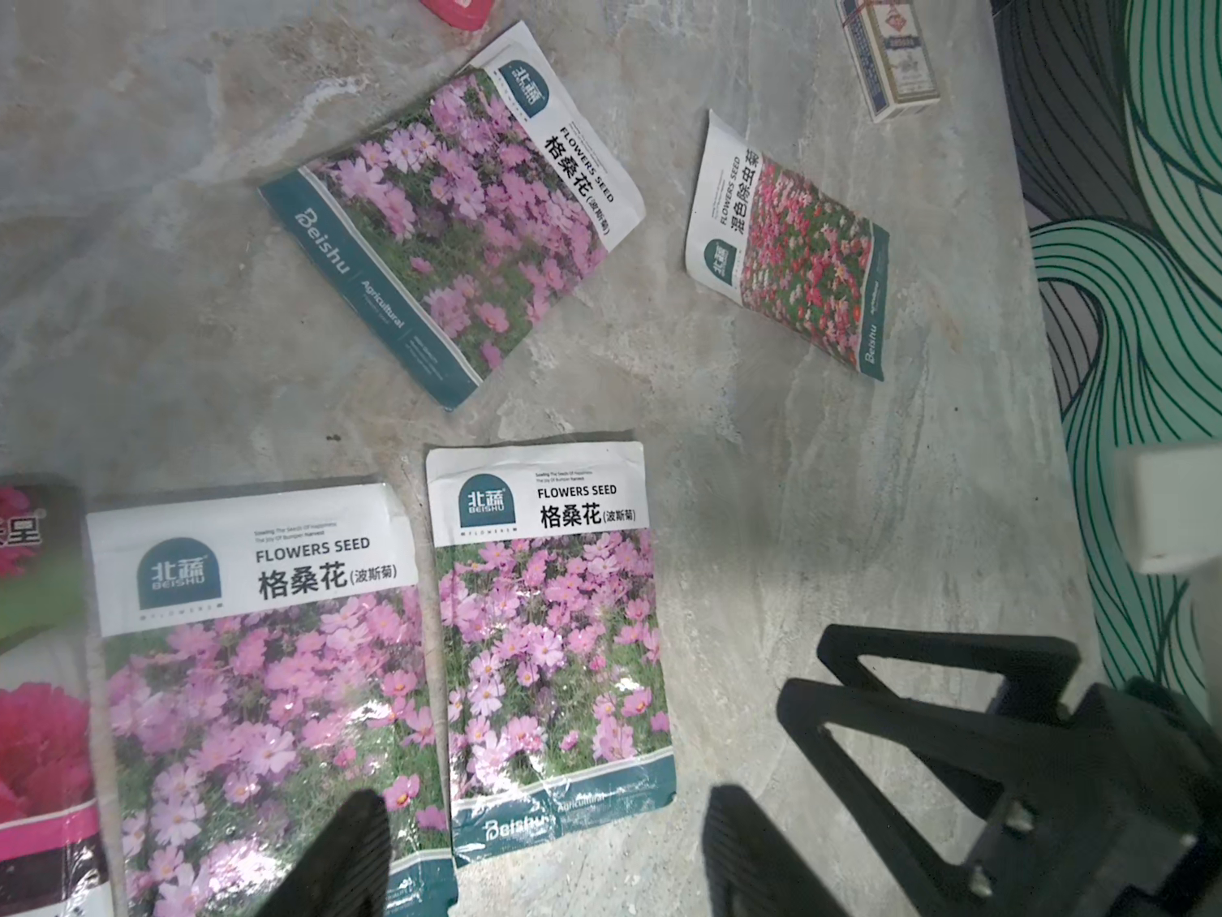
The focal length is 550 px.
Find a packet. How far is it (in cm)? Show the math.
Location: (558, 712)
Endpoints: (445, 655), (659, 640)
Size in pixels = sqrt((659 - 445)^2 + (655 - 640)^2) = 215 px
Real size ≈ 10.9 cm
Distance from the camera = focal length * real size / size in pixels = 550 * 10.9 / 215 = 27.9 cm
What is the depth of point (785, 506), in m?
0.33
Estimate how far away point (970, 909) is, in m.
0.15
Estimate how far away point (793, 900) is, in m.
0.07
